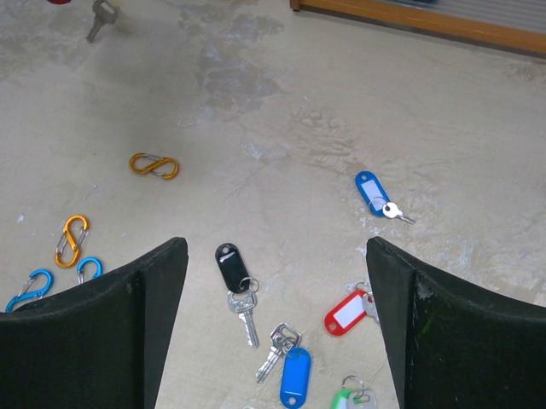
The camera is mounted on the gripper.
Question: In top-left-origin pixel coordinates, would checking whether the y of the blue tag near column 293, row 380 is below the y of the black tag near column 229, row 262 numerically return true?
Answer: no

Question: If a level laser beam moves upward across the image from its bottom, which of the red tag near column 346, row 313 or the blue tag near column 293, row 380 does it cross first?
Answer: the blue tag

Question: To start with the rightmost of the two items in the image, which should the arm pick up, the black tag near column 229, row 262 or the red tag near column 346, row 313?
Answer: the red tag

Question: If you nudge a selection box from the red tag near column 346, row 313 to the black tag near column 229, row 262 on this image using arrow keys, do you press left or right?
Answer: left

